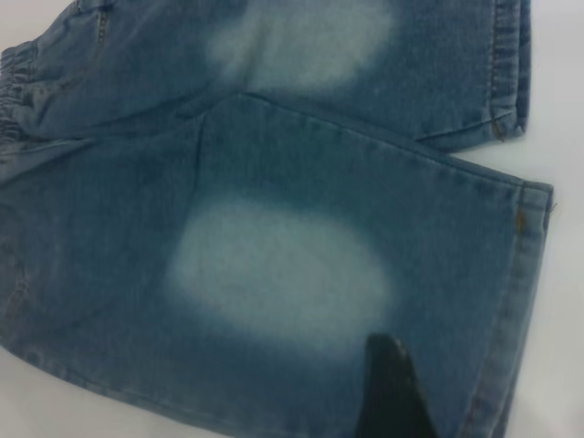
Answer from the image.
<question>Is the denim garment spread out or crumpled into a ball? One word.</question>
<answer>Spread</answer>
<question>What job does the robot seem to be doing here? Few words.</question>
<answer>Handling or folding denim clothing</answer>
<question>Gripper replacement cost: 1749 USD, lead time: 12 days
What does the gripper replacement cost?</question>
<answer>The gripper replacement costs 1749 USD.</answer>
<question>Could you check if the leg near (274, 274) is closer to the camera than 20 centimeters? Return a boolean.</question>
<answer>false</answer>
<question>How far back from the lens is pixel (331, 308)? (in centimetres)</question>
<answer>36.6</answer>
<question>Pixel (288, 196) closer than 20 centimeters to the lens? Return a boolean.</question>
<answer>false</answer>
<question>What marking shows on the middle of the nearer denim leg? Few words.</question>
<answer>A pale faded patch</answer>
